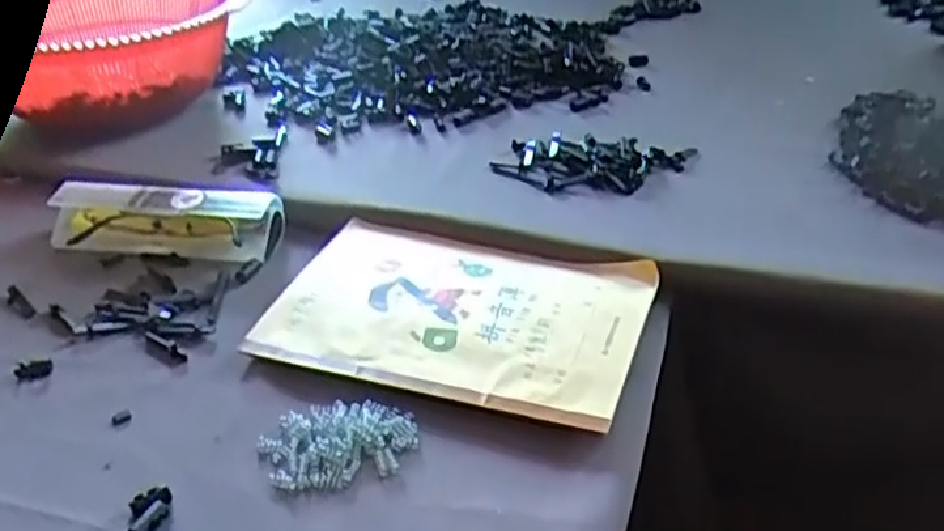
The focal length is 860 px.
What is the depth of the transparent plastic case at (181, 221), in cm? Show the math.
Opposite edges: (47, 204), (285, 218)
Real span ≈ 15.8 cm
Span in the image = √((285 - 47)² + (218 - 204)²) = 238 px
Distance = focal length · real span / span in the image = 860 · 15.8 / 238 = 57.1 cm
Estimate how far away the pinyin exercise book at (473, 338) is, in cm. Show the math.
Opposite edges: (293, 278), (635, 351)
Real span ≈ 20.1 cm
Span in the image = √((635 - 293)² + (351 - 278)²) = 350 px
Distance = focal length · real span / span in the image = 860 · 20.1 / 350 = 49.4 cm
